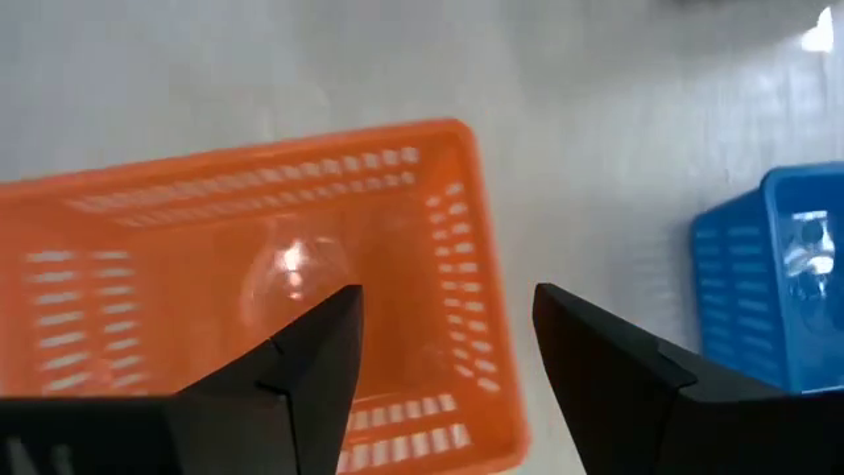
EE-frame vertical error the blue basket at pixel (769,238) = up by 0.4cm
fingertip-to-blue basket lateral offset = right by 11.0cm
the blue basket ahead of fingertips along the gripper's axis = 4.3cm
